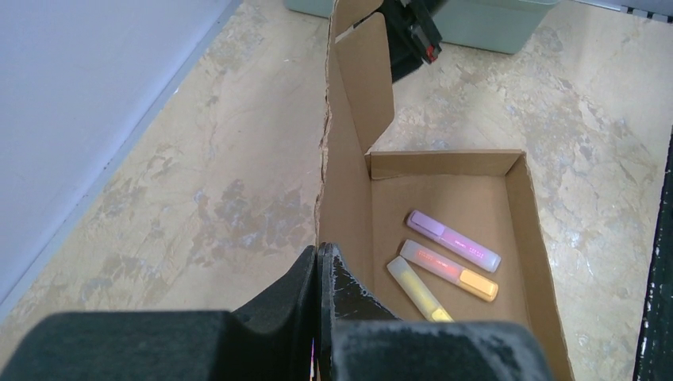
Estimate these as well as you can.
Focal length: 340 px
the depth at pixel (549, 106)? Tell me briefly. Looks like 49.0cm.
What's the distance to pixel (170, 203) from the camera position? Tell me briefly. Depth: 47.5cm.
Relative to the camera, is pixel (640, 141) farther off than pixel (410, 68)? yep
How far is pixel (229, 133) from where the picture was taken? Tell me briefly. Looks like 51.1cm.
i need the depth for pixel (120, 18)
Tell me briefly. 46.7cm.
